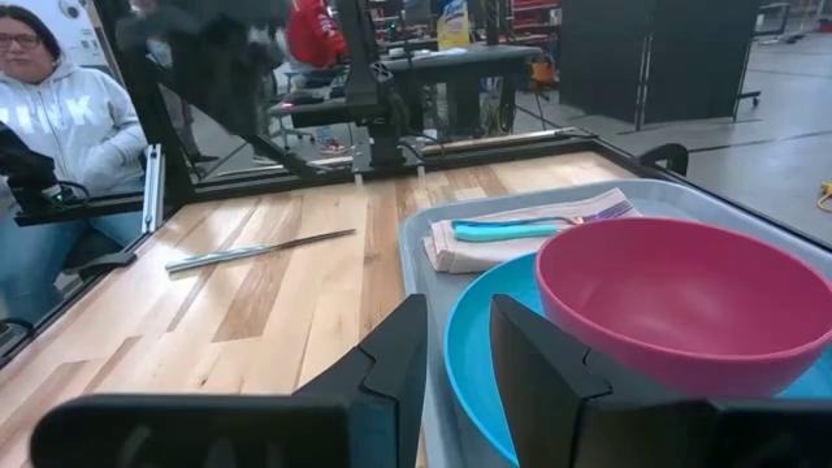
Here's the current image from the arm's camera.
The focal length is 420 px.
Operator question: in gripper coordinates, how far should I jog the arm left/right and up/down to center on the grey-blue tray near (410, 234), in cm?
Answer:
In the tool frame, pointing the fingers straight at the grey-blue tray near (410, 234) calls for a shift of 1.9 cm to the left and 11.2 cm down.
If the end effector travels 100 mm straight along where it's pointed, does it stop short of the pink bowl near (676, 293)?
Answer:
yep
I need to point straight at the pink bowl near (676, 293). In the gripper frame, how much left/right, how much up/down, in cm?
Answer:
Aligning the claw with the pink bowl near (676, 293) in gripper coordinates takes 17.5 cm to the right and 8.7 cm down.
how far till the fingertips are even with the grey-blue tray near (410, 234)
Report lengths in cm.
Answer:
36.0 cm forward.
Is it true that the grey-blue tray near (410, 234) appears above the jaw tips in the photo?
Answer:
Yep.
